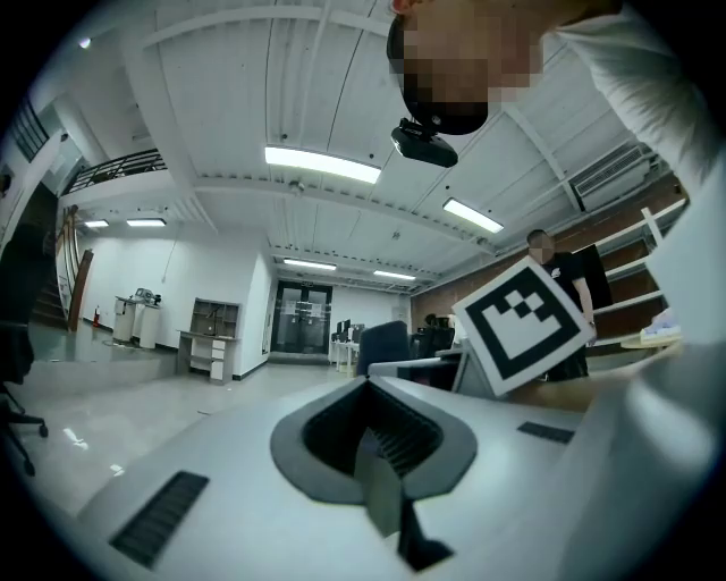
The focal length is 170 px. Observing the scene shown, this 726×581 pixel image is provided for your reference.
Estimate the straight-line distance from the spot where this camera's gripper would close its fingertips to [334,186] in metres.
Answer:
2.69

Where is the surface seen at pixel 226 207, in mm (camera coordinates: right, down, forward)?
(-2435, -1510, 2394)

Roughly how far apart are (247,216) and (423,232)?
3.45 m

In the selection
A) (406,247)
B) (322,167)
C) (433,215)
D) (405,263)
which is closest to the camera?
(322,167)

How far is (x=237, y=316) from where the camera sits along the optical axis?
2546 mm

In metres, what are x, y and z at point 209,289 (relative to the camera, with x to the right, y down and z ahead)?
(-2.794, -0.024, 2.503)

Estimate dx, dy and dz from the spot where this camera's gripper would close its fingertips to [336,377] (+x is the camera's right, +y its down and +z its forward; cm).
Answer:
(-58.1, 184.4, 339.0)

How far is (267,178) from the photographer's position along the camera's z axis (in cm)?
200.6

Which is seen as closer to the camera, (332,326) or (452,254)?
(452,254)

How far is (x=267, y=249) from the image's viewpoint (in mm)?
3572

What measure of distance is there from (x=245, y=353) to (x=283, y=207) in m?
2.71

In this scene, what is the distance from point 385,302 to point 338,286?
1570 millimetres

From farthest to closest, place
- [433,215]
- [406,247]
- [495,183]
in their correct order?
1. [406,247]
2. [433,215]
3. [495,183]

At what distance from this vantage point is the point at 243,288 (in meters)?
2.74

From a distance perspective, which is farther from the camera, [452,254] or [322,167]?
[452,254]

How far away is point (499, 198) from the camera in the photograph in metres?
2.09

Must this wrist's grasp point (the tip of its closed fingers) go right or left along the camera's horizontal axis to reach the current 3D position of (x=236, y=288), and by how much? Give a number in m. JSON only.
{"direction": "left", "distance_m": 2.295}

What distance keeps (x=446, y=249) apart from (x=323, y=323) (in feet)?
13.16

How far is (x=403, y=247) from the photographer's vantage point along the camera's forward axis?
3902 mm

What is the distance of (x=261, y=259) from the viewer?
3.26 m

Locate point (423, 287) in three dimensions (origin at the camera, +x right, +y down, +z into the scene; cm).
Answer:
(201.3, -11.8, 541.7)

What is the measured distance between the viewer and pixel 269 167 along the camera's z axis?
71.88 inches

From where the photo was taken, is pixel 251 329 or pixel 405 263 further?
pixel 405 263

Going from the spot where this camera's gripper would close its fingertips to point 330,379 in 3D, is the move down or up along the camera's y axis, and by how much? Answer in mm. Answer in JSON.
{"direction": "down", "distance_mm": 1796}

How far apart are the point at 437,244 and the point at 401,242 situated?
0.86 metres

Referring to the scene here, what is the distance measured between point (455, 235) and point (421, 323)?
11.020ft

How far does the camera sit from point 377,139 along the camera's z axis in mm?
1531
